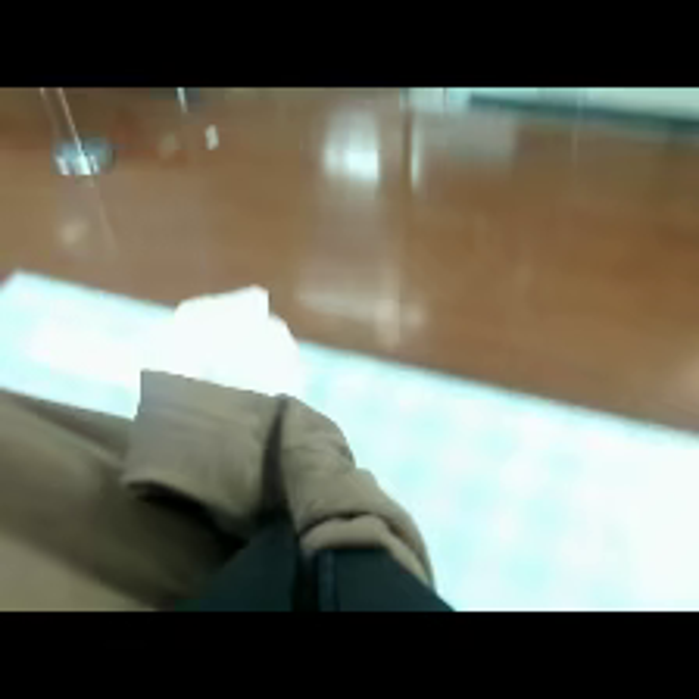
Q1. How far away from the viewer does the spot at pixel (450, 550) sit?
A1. 729 mm

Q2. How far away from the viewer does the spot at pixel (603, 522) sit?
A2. 734 mm

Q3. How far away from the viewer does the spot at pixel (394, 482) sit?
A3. 779 mm

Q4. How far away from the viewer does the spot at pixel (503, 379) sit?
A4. 857 mm

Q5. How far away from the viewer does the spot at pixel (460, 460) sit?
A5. 792 mm

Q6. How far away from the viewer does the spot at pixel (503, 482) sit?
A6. 771 mm

